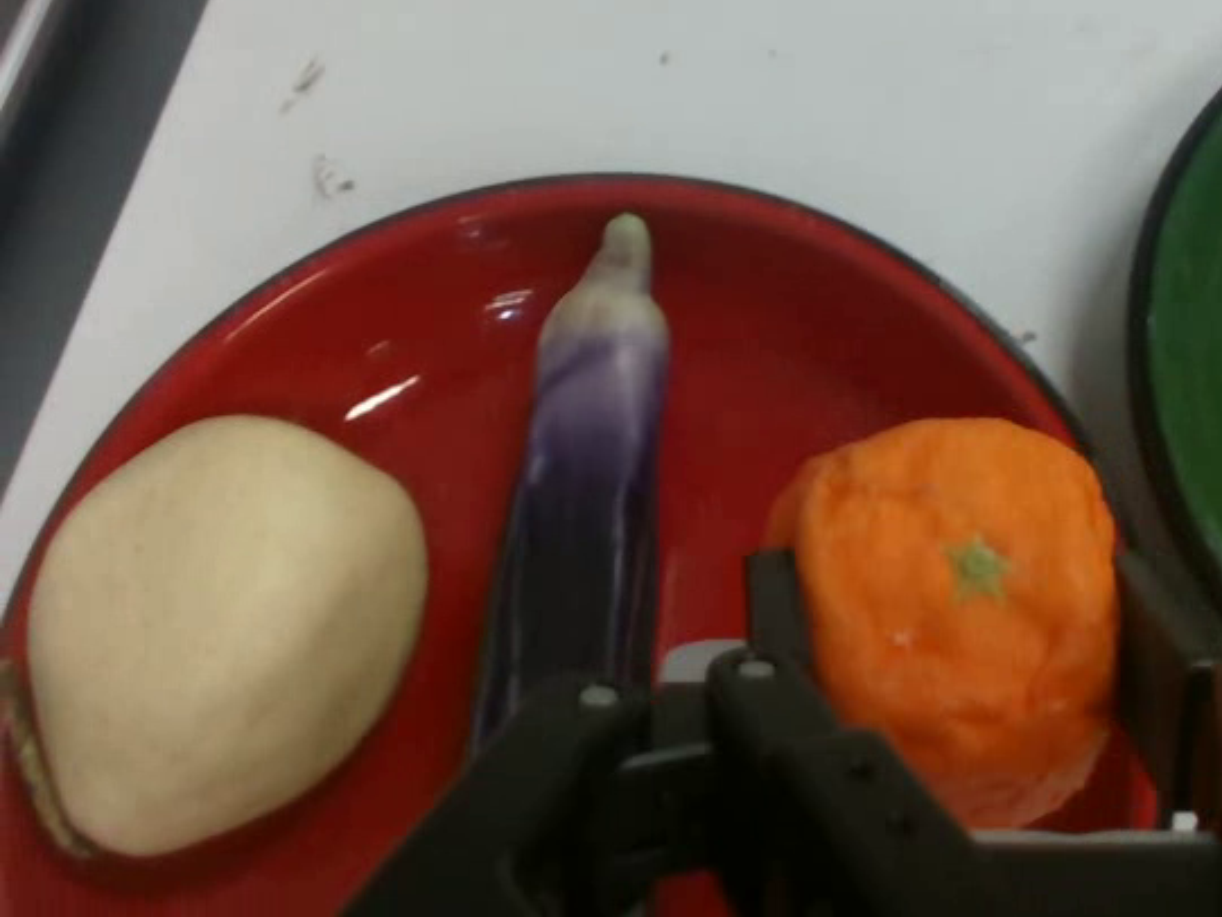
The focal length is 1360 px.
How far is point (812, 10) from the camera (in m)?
0.377
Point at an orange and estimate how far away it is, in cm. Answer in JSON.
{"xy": [961, 590], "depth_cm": 16.7}
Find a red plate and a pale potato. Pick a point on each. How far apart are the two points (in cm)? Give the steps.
Red plate: at (744, 321), depth ≈ 32.4 cm
Pale potato: at (213, 624), depth ≈ 25.6 cm
Difference across the image ≈ 11.6 cm
Depth difference = 32.4 - 25.6 = 6.8 cm
Total distance = sqrt(difference across the image^2 + depth difference^2) = sqrt(11.6^2 + 6.8^2) = 13.4 cm
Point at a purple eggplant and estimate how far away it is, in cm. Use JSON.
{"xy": [586, 491], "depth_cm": 28.8}
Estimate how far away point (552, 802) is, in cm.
11.5
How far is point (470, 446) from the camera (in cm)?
33.2
